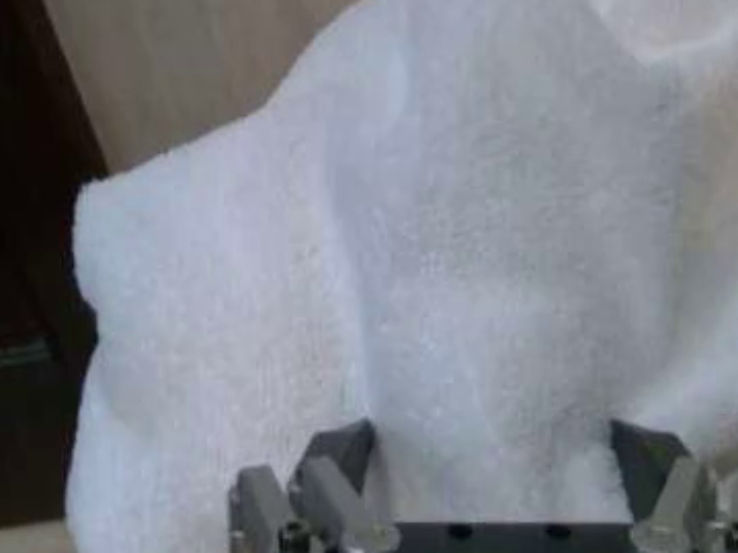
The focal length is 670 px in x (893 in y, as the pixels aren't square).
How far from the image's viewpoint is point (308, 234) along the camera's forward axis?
0.25 m

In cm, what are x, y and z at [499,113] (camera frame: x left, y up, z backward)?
(-4.4, 4.0, -21.4)

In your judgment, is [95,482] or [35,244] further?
[35,244]

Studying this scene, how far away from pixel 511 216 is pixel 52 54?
348 millimetres

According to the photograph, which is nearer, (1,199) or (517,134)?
(517,134)

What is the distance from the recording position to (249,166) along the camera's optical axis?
0.27m

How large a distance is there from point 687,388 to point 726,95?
7.6 cm

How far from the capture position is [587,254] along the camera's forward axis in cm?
21.1

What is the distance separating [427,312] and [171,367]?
99mm

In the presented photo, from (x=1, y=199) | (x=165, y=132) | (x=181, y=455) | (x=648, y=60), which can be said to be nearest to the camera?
(x=648, y=60)

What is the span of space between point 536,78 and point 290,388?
0.11 metres

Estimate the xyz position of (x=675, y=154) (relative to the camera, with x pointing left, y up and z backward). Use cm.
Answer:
(-10.2, 3.0, -20.7)

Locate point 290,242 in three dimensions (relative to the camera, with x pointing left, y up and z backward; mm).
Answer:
(27, 10, -249)

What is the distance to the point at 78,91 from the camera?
1.535ft

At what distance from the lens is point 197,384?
0.816 feet

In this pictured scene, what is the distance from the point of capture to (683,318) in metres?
0.21

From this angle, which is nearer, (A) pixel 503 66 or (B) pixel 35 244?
(A) pixel 503 66

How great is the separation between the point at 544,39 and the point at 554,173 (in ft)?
0.11

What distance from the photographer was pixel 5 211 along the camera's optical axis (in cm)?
66.5

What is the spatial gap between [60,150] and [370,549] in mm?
406

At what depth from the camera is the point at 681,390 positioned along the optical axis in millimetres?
212

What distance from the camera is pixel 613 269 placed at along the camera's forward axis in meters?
0.21

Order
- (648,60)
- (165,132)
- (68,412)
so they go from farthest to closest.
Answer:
(68,412) > (165,132) > (648,60)
